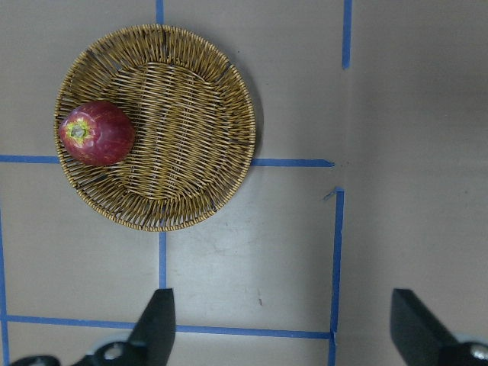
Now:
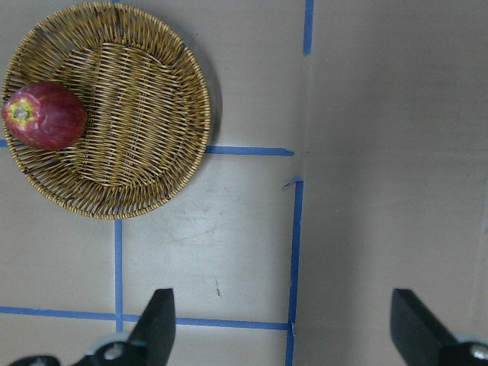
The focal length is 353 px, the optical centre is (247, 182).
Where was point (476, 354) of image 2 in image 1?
on the gripper
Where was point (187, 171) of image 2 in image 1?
[232, 184]
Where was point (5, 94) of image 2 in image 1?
[58, 113]
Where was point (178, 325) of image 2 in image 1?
[221, 335]
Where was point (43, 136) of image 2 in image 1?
[98, 153]
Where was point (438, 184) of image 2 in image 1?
[477, 192]
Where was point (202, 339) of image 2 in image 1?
[245, 349]
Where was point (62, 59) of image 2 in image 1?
[109, 79]
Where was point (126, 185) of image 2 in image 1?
[171, 198]
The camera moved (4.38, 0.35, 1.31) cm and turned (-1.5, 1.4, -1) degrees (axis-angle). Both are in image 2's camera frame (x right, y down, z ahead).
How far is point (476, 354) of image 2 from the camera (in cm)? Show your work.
Match in image 1: it moves with the camera, so can't triangulate
Depth by eye ≈ 10.1 cm
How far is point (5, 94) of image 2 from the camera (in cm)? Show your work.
Match in image 1: (58, 113)
Lens distortion: small
Corrected for the turn = (58, 113) rotated by (1.5, -1.4, 1) degrees = (47, 99)
Disparity in x = 47 − 5 = 42 px
Pixels from centre = 47 − 247 = -200 px
Depth = (focal length × move right − pixels from centre × move ahead) ÷ disparity = (353 × 4.38 − (-200) × 1.31) ÷ 42 = (1546.14 − (-262)) ÷ 42 = 1808.14 ÷ 42 = 43.1 cm
